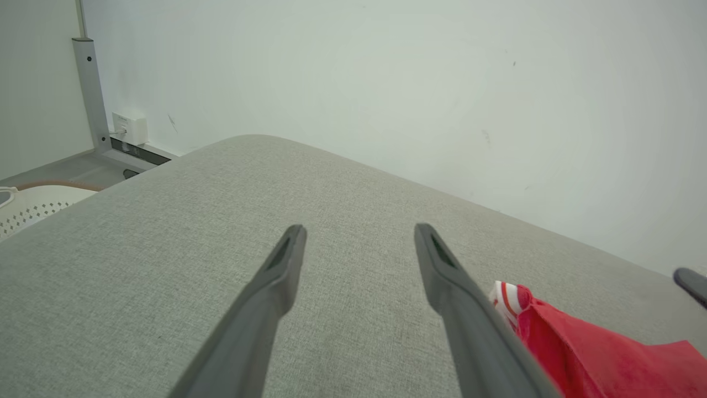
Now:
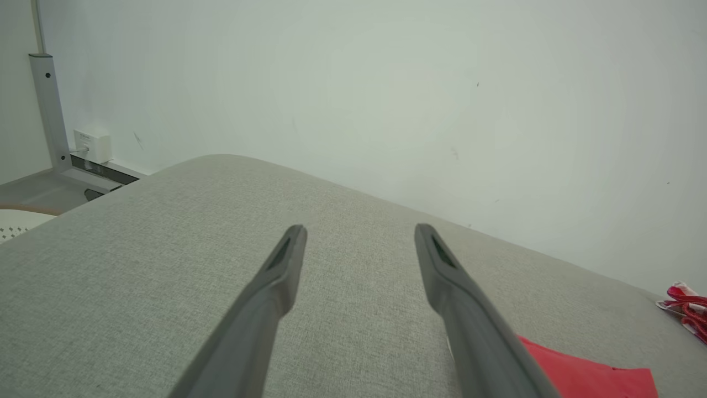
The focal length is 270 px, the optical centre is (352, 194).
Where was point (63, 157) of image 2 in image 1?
[103, 138]
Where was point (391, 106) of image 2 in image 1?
[421, 88]
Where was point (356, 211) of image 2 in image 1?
[388, 191]
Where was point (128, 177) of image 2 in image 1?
[162, 158]
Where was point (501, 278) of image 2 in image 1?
[536, 261]
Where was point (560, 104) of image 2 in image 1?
[601, 86]
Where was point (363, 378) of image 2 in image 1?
[405, 343]
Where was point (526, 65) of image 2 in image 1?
[566, 44]
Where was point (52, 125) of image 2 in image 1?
[93, 107]
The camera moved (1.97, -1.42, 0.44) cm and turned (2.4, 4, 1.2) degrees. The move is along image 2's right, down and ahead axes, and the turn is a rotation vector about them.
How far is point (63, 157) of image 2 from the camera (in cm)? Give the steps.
In image 1: (103, 138)
Lens distortion: too large to triangulate
Depth by eye ≈ 71.4 cm
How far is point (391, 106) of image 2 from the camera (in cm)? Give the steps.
In image 1: (421, 88)
Lens distortion: small
Corrected for the turn = (421, 88) rotated by (-2.4, -4, -1.2) degrees = (398, 101)
Disparity in x = 398 − 391 = 7 px, too small to triangulate
Depth by eye ≈ 65.0 cm
